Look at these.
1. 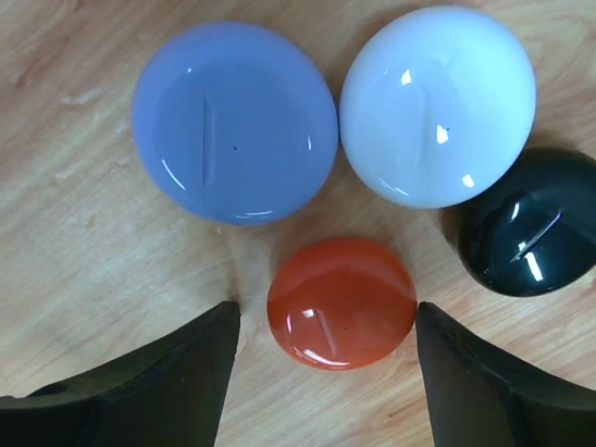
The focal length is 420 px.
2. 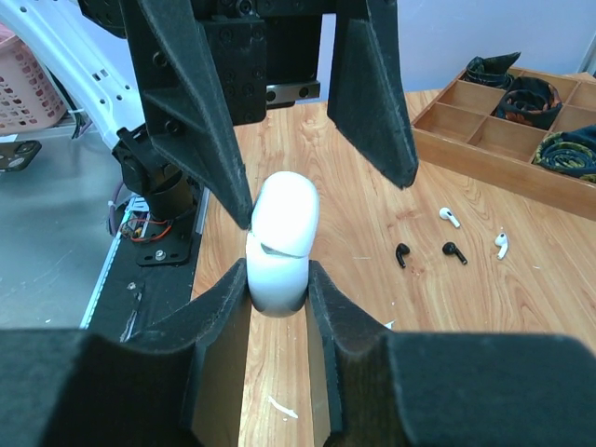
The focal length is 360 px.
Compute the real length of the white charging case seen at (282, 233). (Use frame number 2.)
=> 4.9 centimetres
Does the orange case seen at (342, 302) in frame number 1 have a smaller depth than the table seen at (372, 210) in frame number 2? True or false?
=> true
